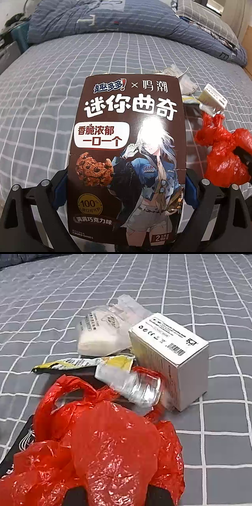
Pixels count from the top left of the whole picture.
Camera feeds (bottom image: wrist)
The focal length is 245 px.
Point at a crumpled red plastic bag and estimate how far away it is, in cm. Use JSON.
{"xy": [110, 459], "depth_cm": 9.7}
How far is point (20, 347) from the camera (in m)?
0.351
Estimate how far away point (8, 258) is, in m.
0.760
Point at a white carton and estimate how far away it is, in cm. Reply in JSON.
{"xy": [173, 357], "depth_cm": 19.2}
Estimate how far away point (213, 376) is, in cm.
25.7
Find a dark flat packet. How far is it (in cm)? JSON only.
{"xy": [7, 461], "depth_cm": 22.0}
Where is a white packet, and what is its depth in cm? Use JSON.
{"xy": [102, 337], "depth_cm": 28.5}
